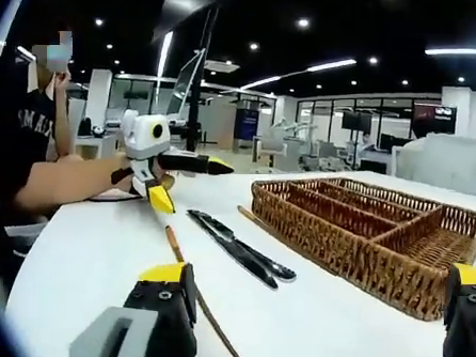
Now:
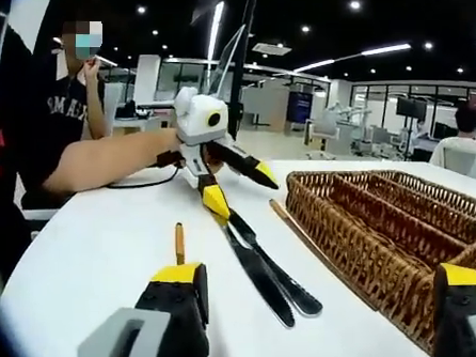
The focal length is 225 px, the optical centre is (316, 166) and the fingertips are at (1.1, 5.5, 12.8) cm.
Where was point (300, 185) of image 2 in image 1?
[264, 191]
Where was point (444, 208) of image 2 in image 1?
[384, 203]
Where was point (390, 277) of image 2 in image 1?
[342, 247]
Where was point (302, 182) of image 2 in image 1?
[264, 189]
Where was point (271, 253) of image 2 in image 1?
[248, 243]
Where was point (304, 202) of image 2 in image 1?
[269, 204]
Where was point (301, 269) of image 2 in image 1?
[274, 252]
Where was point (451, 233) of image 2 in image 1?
[390, 219]
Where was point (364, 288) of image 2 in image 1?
[324, 260]
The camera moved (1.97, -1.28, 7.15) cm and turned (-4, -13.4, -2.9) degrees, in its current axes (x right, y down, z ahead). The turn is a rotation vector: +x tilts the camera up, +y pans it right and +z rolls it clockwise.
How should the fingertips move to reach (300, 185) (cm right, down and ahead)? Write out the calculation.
Same point in image 1: (264, 191)
Lens distortion: too large to triangulate
Depth: about 28.8 cm
Right of the camera = (x - centre x) * depth / focal length = (300 - 316) * 28.8 / 225 = -2.0 cm
Down from the camera = (y - centre y) * depth / focal length = (185 - 166) * 28.8 / 225 = 2.4 cm
From the fingertips = (right, down, depth) - fingertips = (-2.0, 2.4, 28.8) - (1.1, 5.5, 12.8) = (-3.1, -3.1, 16.0) cm
Would the fingertips close on that exact spot? no
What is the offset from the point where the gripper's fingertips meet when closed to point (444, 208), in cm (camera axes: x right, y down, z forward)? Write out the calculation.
Same point in image 1: (384, 203)
Lens distortion: too large to triangulate
Depth: about 27.7 cm
Right of the camera: about 18.0 cm
Down from the camera: about 6.0 cm
From the fingertips = (right, down, depth) - fingertips = (18.0, 6.0, 27.7) - (1.1, 5.5, 12.8) = (16.9, 0.5, 14.9) cm
Would the fingertips close on that exact spot? no
